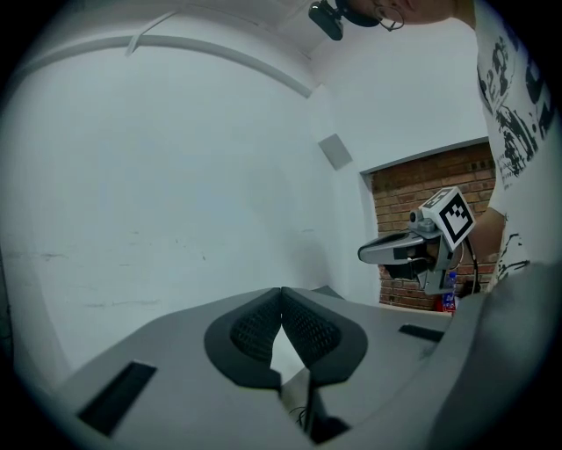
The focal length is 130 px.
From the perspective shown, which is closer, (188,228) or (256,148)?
(188,228)

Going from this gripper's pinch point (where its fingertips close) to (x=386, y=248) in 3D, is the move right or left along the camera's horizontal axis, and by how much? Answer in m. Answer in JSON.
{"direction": "right", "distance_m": 0.161}

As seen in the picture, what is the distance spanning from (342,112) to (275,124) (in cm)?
65.2

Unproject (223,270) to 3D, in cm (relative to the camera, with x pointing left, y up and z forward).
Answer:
(19.4, -15.4, 41.5)

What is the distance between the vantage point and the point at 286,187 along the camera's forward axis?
61.1 cm

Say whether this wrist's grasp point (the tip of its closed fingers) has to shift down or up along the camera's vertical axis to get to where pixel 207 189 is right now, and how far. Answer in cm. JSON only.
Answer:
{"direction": "up", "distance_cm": 17.2}

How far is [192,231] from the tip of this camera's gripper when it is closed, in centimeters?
38.7

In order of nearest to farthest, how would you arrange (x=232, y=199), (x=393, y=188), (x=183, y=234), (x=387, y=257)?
(x=387, y=257) < (x=183, y=234) < (x=232, y=199) < (x=393, y=188)

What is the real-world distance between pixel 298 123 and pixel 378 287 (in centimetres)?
134.0

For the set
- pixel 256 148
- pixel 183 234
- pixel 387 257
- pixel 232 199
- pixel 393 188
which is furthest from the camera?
pixel 393 188

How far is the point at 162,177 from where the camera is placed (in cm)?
32.1

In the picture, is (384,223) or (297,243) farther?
(384,223)

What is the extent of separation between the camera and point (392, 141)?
61.0 cm

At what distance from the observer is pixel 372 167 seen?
2.365ft

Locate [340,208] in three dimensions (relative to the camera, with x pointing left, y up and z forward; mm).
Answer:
(-416, 112, 882)

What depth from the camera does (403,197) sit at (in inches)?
28.26

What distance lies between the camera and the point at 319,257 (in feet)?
2.308

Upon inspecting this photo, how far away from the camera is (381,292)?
83.7cm

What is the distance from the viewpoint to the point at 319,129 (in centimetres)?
82.4

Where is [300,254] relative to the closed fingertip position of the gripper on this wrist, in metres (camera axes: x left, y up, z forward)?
(-0.087, -0.090, 0.514)

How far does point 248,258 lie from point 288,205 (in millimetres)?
297

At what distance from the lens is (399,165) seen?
2.319ft

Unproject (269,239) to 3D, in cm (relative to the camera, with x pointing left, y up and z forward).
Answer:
(4.8, -6.0, 53.0)

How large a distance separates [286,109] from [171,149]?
713 mm

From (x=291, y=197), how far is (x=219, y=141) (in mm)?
394

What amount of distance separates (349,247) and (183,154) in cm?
102.2

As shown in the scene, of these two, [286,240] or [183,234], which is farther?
[286,240]
